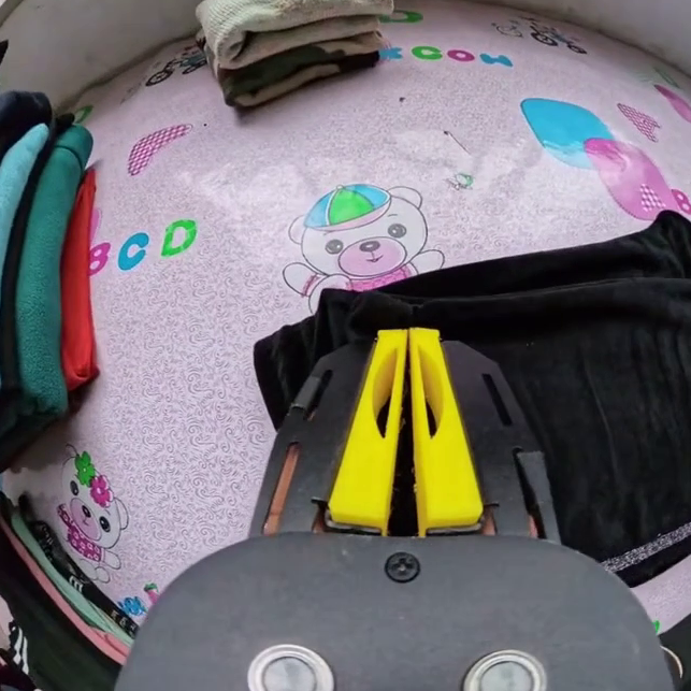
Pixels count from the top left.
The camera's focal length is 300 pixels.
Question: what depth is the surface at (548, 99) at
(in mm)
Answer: It's roughly 283 millimeters from the lens.

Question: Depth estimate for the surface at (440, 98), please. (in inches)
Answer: 11.7 inches from the camera.

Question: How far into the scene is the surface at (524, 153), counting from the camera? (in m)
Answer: I'd say 0.264 meters.

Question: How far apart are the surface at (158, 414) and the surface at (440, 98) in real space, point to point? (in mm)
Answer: I get 480 millimeters.

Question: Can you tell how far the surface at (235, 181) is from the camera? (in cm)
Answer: Estimated at 30.3 centimeters.

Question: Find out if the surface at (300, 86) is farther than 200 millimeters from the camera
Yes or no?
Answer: Yes

